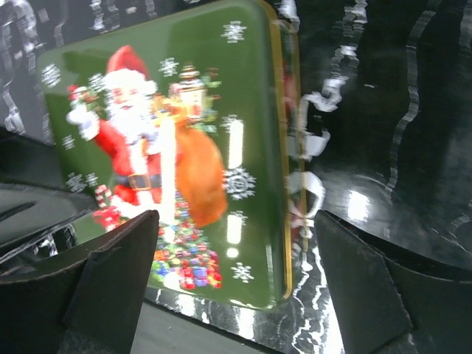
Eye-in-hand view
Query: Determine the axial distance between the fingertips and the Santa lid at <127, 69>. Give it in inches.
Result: about 2.8in
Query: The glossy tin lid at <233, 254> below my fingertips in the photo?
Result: yes
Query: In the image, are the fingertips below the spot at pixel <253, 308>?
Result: no
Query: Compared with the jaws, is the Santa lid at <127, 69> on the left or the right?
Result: left
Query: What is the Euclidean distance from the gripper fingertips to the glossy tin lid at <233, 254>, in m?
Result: about 0.031m
